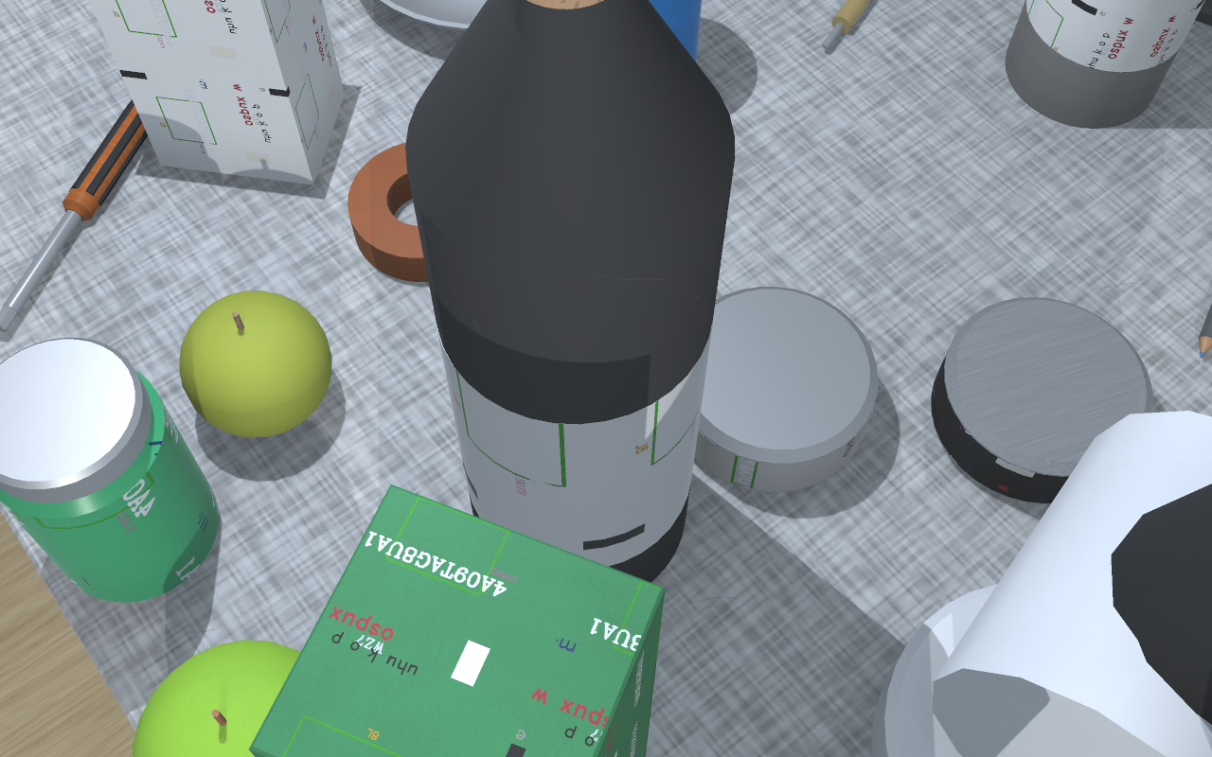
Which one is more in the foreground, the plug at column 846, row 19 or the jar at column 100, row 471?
the jar
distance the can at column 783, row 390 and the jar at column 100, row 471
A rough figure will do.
262 mm
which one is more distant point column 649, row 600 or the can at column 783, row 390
the can at column 783, row 390
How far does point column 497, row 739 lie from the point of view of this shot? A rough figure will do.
297 mm
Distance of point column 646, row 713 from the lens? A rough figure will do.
388 mm
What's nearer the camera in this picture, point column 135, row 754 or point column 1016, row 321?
point column 135, row 754
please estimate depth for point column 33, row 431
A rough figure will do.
459 mm
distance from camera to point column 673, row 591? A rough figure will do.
544 mm
